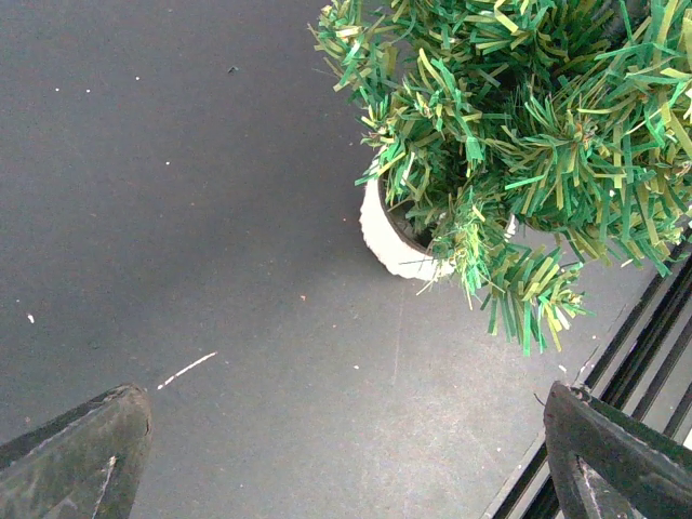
How far is the black rail seen at (649, 335) from me, looking through this camera? Use a full sentence.

The depth of the black rail seen at (649, 335) is 369 mm.

How far is it from pixel (180, 291) over to the black rail seen at (649, 335)? Use a full sentence.

Going straight from pixel (180, 291) to the black rail seen at (649, 335) covers 390 mm.

how far is pixel (101, 351) from pixel (76, 67) in real life
Use a full sentence.

A straight line from pixel (76, 67) to pixel (101, 351) would be 213 mm long.

Which of pixel (76, 67) or pixel (114, 429) is the shorter distance from the camera? Use a full sentence.

Out of pixel (76, 67) and pixel (114, 429), closest to the camera is pixel (114, 429).

Is pixel (457, 331) nearer to the point the photo was taken from than pixel (447, 222)?

no

